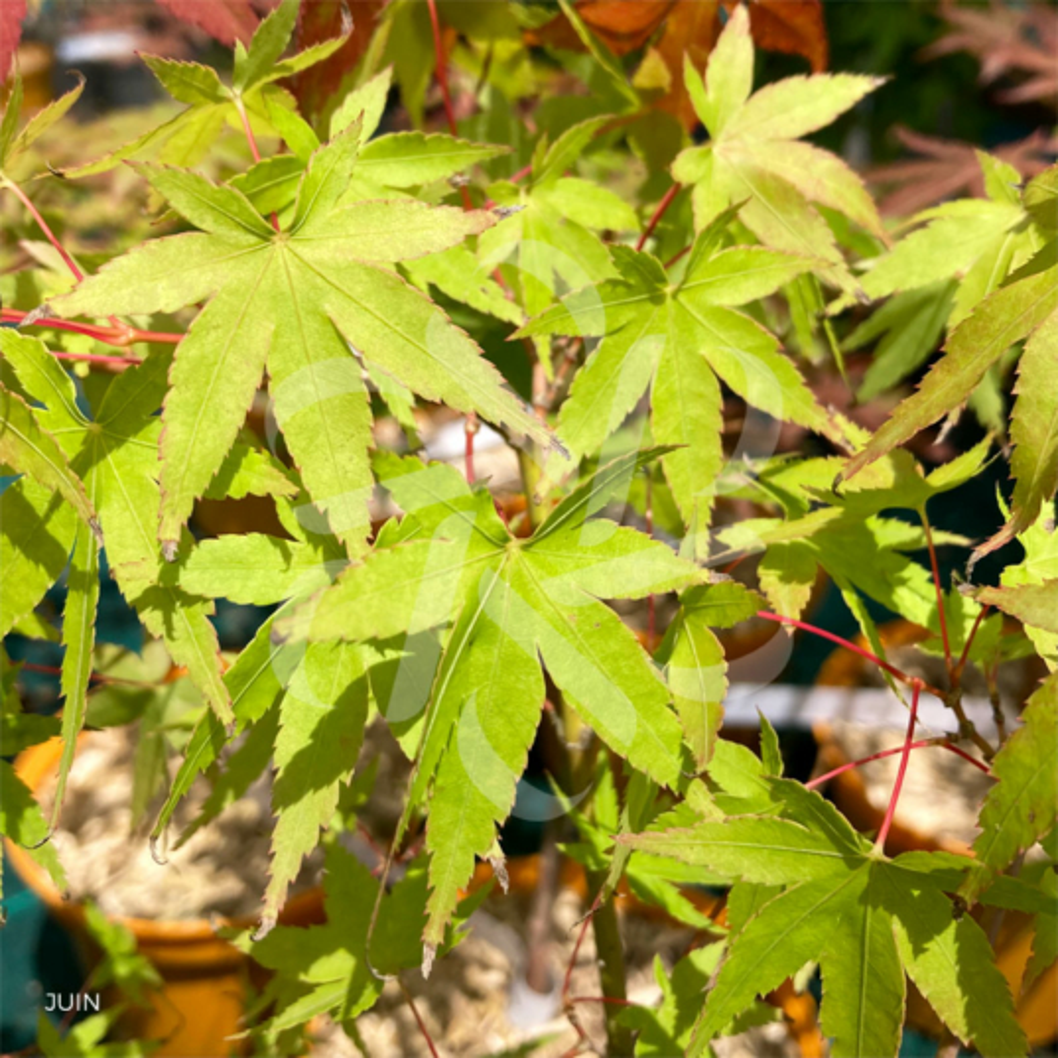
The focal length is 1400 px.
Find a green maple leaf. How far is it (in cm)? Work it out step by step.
Position in the image: (507, 645)
Edges: (428, 960), (487, 495)
Size in the image = √((487 - 428)² + (960 - 495)²) = 469 px
True size ≈ 7.0 cm
Depth = focal length · true size / size in the image = 1400 · 7.0 / 469 = 20.9 cm
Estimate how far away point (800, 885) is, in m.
0.21
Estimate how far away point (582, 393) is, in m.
0.23
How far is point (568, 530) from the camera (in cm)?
21.4
